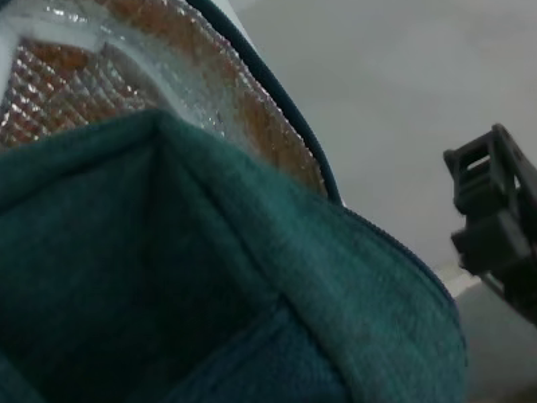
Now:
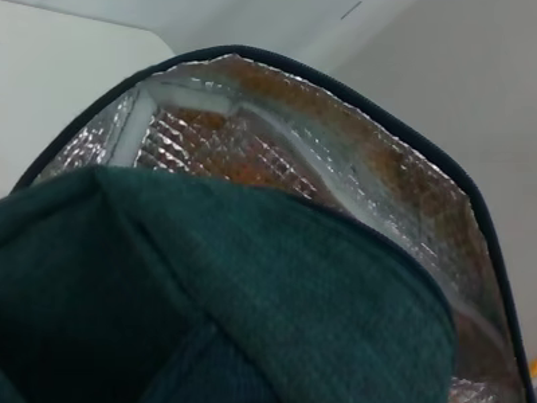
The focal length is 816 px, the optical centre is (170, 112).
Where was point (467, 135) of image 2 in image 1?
[467, 23]
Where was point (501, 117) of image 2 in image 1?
[504, 10]
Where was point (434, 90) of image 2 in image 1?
out of view
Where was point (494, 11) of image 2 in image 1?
out of view
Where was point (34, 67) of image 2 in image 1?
out of view
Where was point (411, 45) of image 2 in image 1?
out of view
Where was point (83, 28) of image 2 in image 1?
out of view
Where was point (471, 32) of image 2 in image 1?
out of view
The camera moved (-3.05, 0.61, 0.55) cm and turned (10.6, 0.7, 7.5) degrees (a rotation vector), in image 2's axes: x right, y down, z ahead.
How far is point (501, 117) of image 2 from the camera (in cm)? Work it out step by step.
Match in image 1: (504, 10)
Lens distortion: small
With the camera's turn undone = (504, 10) rotated by (-10.6, -0.7, -7.5) degrees = (483, 120)
Shift in x = 483 - 501 = -18 px
Pixels from centre = 483 - 170 = 313 px
Depth = (focal length * move right - pixels from centre * move ahead) / shift = (816 * (-3.05) - 313 * 0.55) / (-18) = (-2488.8 - 172.15) / (-18) = -2660.95 / (-18) = 147.8 cm
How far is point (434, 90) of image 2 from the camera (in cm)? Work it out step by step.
Match in image 1: out of view, so can't triangulate
Depth ≈ 149.7 cm
